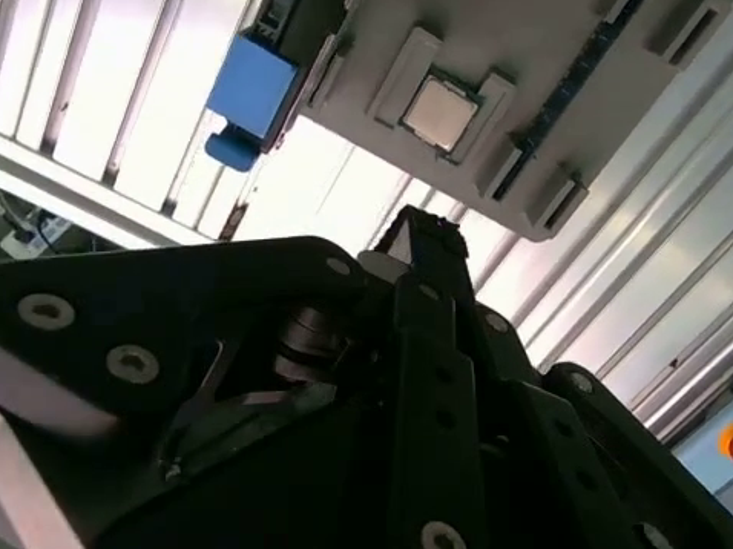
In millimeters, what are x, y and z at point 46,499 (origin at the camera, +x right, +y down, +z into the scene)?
(-35, 24, 66)

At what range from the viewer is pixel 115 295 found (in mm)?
83

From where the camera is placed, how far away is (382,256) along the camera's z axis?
14.0 centimetres

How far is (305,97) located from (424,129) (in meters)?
0.139

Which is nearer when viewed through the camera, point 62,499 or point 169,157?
point 62,499

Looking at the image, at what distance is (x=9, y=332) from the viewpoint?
0.070 meters

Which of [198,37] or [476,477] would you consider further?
[198,37]

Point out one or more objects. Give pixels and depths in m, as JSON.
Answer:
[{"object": "blue bracket", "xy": [256, 88], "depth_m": 0.194}, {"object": "fixture", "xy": [555, 13], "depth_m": 0.316}]

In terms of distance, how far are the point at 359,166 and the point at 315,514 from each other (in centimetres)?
31.8

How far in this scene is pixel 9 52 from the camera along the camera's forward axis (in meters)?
0.354

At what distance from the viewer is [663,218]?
14.82 inches

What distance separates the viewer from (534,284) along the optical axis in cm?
40.6

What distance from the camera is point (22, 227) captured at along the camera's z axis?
4.365 feet

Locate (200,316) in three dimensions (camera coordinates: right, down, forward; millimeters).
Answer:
(-24, 6, 88)

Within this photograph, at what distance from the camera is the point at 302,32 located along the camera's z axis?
7.46 inches

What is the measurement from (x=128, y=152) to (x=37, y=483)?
0.345m

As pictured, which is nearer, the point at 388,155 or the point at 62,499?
the point at 62,499
